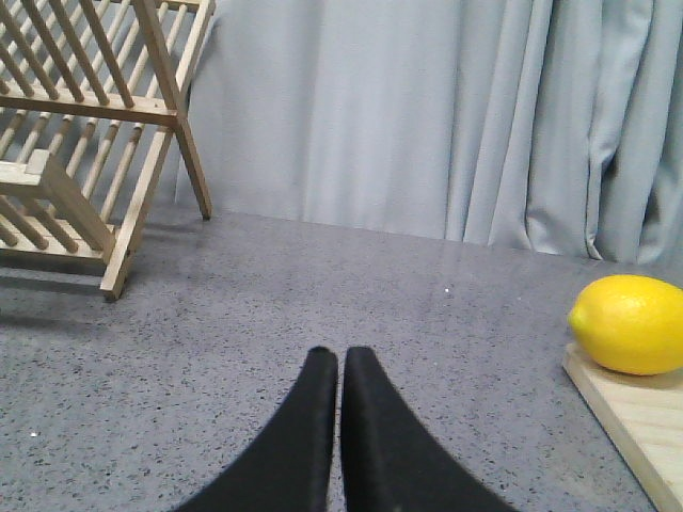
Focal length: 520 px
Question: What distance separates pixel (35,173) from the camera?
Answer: roughly 0.309 m

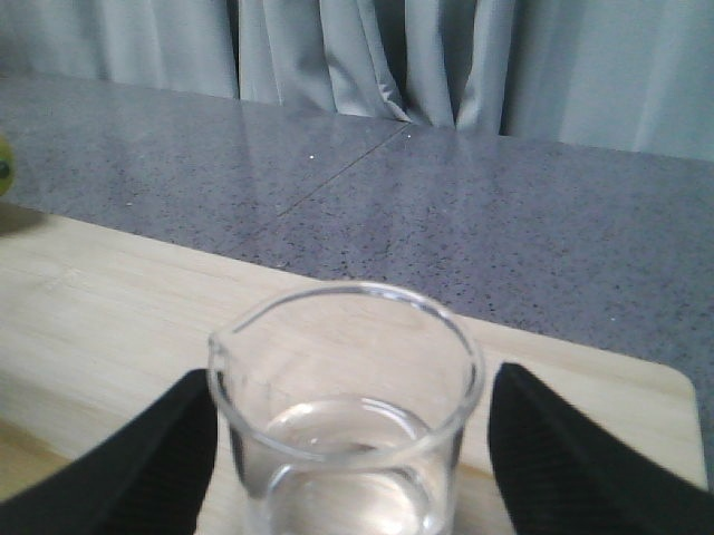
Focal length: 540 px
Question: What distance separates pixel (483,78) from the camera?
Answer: roughly 0.479 m

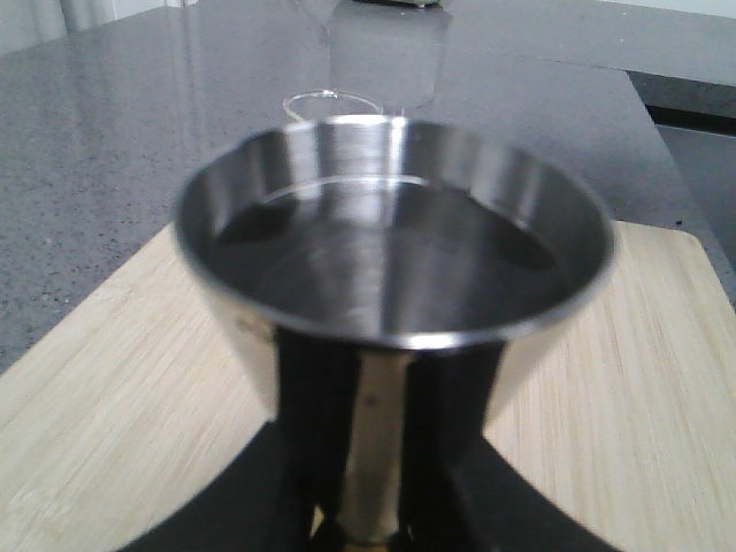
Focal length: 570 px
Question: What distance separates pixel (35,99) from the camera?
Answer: roughly 0.467 m

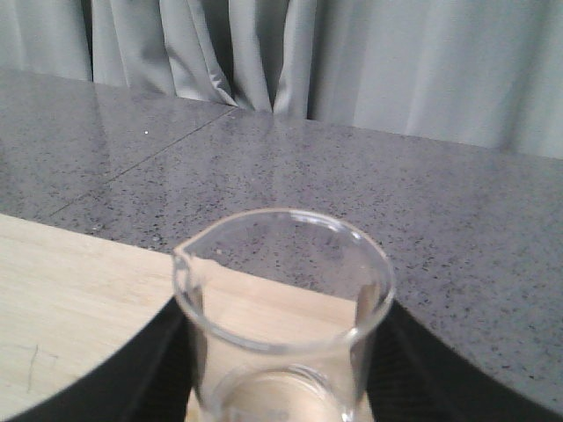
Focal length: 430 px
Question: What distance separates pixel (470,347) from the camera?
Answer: roughly 0.188 m

